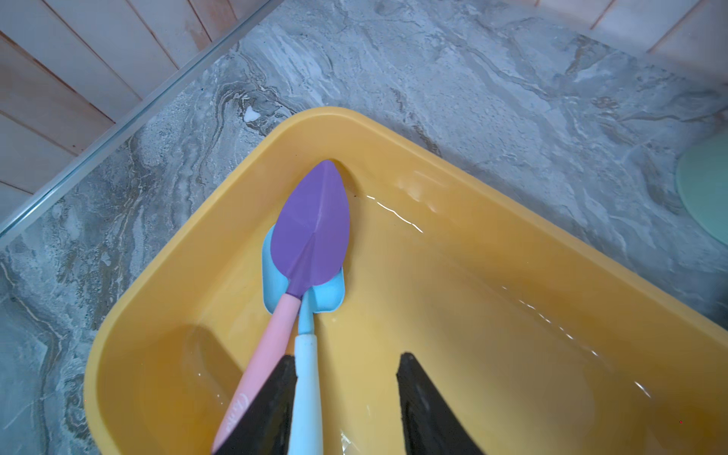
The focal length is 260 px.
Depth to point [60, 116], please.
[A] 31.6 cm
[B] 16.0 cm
A
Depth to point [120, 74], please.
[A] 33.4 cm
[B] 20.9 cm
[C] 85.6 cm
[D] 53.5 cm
A
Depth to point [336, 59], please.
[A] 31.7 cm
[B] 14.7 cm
A
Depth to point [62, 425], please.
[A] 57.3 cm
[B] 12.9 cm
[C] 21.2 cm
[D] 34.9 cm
C
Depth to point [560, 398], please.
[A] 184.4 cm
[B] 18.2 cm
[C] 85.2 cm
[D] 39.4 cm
B
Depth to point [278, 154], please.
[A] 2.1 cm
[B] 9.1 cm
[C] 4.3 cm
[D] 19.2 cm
D
